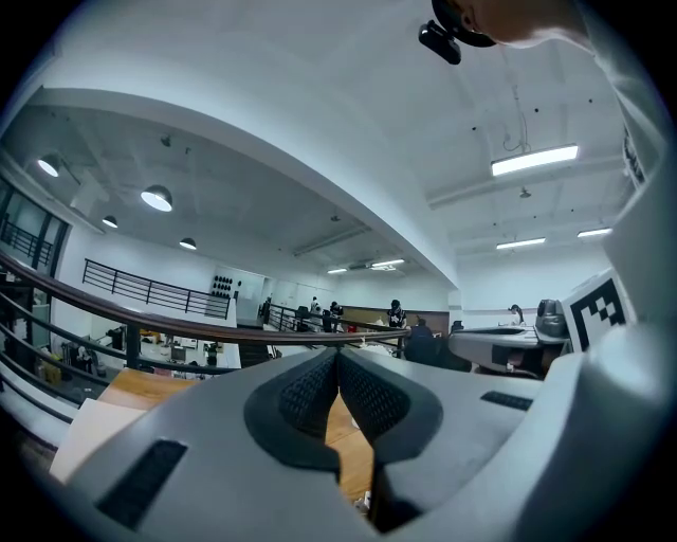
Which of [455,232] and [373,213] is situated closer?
[373,213]

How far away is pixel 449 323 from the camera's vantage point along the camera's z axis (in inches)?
169.49

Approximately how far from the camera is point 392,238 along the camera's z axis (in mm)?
2030

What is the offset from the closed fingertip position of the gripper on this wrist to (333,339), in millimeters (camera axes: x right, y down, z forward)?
(-27, 441, 1005)

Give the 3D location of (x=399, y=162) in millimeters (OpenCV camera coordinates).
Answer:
(1012, -1756, 2182)

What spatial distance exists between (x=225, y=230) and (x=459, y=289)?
8.215 metres

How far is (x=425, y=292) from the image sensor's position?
198.13 inches

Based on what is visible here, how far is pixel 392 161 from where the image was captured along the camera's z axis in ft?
6.759

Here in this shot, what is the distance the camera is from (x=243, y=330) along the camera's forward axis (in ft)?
2.457

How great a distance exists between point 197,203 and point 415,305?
7811mm

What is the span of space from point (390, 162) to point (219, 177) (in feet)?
11.719

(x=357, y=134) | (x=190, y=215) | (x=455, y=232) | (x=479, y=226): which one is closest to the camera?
(x=357, y=134)

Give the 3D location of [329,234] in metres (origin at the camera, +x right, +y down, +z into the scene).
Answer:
(-0.223, -1.213, 5.128)

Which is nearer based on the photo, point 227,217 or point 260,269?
point 227,217

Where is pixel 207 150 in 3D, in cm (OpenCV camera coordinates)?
(-242.8, -228.9, 209.4)

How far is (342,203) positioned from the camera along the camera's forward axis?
1477 mm

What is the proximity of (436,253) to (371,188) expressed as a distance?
2.150 meters

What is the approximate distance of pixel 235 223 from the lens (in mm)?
4962

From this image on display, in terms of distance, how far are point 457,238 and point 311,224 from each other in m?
4.239

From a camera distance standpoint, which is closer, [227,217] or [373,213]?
[373,213]

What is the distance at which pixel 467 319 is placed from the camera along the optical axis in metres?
3.921

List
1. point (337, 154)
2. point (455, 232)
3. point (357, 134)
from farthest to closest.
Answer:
point (455, 232)
point (357, 134)
point (337, 154)

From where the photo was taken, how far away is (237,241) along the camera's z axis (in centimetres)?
542.8

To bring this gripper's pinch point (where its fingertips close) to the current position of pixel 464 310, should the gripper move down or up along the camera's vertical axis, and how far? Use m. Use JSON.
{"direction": "down", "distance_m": 1.136}

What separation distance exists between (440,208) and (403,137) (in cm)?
169.8

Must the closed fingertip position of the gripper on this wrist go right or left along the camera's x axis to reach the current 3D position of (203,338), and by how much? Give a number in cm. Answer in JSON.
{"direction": "left", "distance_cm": 64.4}

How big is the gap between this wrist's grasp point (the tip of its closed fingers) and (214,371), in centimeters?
92.3
